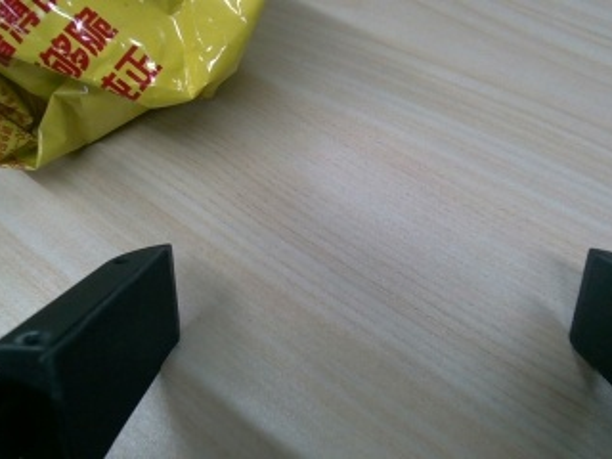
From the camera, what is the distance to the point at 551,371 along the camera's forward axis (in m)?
0.092

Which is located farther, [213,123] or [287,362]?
[213,123]

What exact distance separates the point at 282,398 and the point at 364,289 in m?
0.032

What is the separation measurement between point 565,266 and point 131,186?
0.119m

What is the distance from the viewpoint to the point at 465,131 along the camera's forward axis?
0.406ft

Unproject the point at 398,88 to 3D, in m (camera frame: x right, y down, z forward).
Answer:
(0.030, -0.045, 0.133)

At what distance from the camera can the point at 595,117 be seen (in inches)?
4.87

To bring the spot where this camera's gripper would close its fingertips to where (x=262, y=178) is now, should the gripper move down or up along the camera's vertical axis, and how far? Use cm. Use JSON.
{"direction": "up", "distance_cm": 2.1}

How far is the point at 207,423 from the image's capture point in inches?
3.60

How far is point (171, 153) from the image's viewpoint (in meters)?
0.125

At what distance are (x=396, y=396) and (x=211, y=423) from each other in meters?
0.041

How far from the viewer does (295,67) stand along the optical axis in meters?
0.139

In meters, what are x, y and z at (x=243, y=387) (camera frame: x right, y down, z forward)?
(-0.014, 0.036, 0.095)

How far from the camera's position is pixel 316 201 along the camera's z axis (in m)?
0.115

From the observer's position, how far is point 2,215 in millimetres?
118

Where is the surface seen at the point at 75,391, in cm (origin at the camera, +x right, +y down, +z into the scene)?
(-3.0, 2.1, 5.7)

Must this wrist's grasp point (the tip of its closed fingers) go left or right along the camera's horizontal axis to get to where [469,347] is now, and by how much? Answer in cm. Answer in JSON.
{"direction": "right", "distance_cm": 2.2}

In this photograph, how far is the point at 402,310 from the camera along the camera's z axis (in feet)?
0.329

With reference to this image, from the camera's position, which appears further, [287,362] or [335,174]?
[335,174]

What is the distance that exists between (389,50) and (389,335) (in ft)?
0.319

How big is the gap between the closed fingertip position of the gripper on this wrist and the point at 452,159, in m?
0.039

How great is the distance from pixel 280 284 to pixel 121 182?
0.056 metres

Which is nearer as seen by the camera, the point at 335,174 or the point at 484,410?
the point at 484,410

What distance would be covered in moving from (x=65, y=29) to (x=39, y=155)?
1.35 inches

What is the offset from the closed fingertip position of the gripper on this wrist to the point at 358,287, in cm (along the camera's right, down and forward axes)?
(-0.3, 0.8, -0.8)
